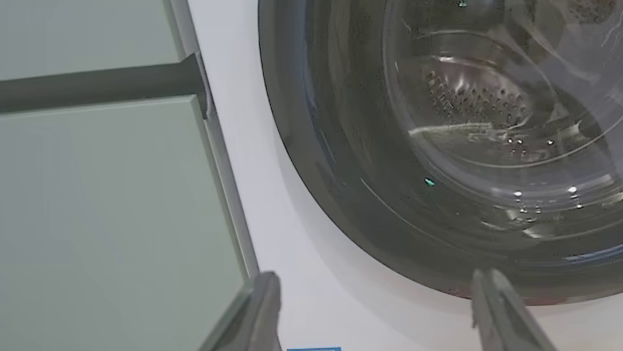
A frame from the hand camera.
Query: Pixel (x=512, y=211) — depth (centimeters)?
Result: Around 46.7cm.
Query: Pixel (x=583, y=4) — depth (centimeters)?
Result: Around 39.9cm.
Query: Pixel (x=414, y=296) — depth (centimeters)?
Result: Around 53.7cm.
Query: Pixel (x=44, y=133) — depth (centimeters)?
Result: Around 49.5cm.
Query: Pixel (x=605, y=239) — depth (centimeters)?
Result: Around 43.4cm.
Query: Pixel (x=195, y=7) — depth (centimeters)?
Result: Around 41.8cm.
